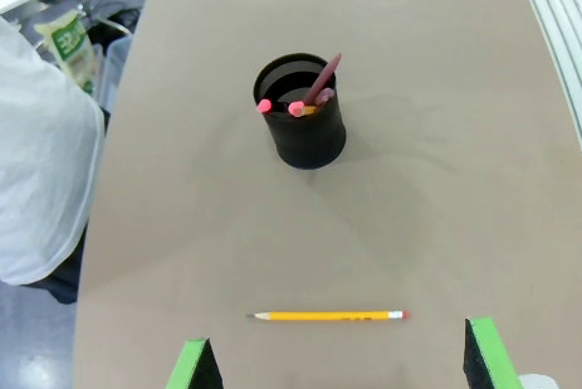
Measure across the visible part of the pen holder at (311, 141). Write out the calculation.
Actual size ≈ 12.4 cm
Edges: (280, 58), (328, 162)
Size in the image = √((328 - 280)² + (162 - 58)²) = 115 px
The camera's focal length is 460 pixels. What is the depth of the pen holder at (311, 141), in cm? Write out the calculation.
Distance = focal length · actual size / size in the image = 460 · 12.4 / 115 = 49.6 cm
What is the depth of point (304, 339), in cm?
44.1
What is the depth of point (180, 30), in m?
0.62
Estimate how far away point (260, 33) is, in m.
0.60
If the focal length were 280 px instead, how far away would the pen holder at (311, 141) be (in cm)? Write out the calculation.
Distance = focal length · actual size / size in the image = 280 · 12.4 / 115 = 30.2 cm
